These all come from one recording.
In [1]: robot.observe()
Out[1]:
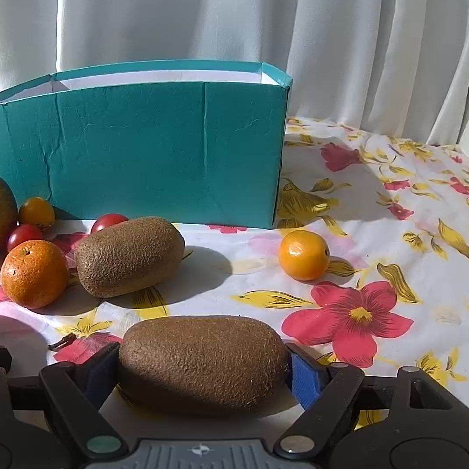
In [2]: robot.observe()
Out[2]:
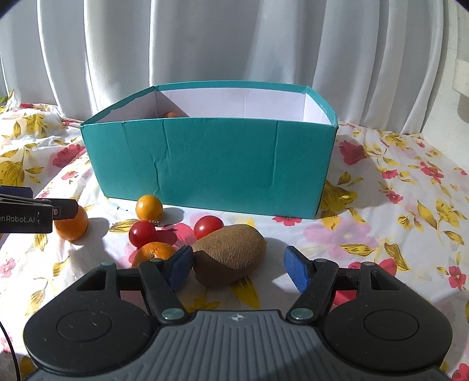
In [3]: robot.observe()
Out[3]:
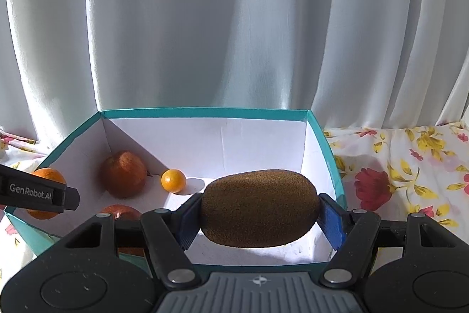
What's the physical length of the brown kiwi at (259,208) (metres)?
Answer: approx. 0.056 m
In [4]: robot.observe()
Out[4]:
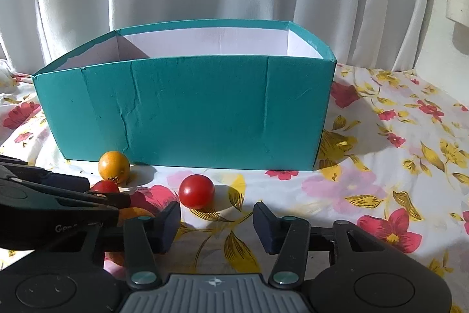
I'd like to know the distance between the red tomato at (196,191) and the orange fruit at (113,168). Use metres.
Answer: approx. 0.079 m
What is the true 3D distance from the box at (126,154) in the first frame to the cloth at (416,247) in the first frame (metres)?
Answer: approx. 0.247 m
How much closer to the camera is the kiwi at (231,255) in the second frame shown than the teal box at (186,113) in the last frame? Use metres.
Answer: 0.031 m
